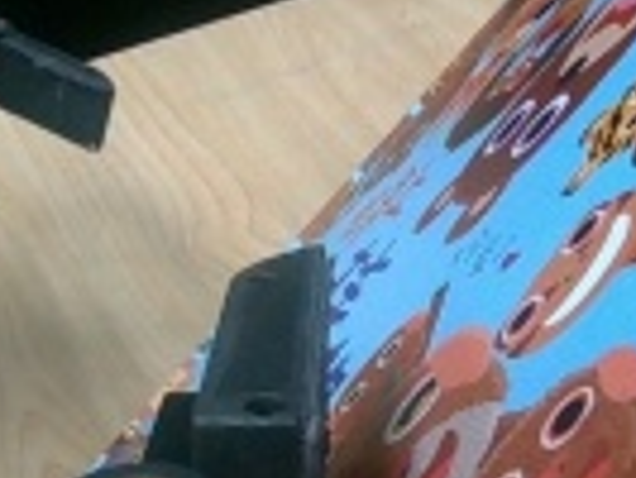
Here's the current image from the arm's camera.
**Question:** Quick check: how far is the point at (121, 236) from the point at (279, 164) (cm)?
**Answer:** 8.5 centimeters.

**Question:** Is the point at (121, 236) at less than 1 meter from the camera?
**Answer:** Yes.

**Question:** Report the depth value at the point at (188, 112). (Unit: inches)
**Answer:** 21.8 inches.

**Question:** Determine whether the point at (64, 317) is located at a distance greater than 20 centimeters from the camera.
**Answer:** Yes.

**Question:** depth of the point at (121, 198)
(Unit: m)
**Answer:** 0.497 meters.

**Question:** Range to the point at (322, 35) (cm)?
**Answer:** 60.8 centimeters.

